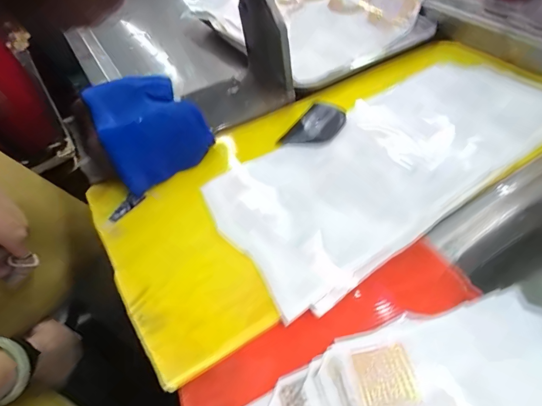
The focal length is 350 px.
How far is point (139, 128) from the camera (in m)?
0.35
